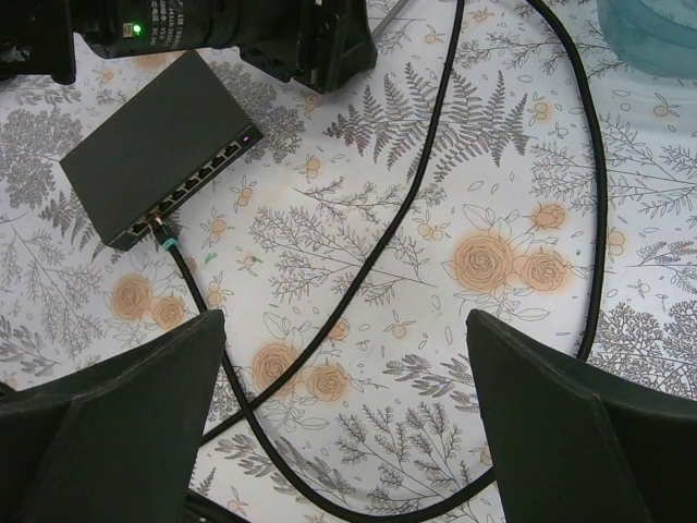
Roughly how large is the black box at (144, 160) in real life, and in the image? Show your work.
Actual size ≈ 15.6 cm
Edges: (86, 209), (227, 91)
Size in the image = √((227 − 86)² + (209 − 91)²) = 184 px
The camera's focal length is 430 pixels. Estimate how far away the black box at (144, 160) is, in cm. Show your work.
Depth = focal length × actual size / size in the image = 430 × 15.6 / 184 = 36.5 cm
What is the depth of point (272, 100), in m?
0.367
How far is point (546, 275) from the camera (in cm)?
29.3
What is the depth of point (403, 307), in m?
0.311
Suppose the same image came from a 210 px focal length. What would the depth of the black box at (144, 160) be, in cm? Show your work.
Depth = focal length × actual size / size in the image = 210 × 15.6 / 184 = 17.8 cm
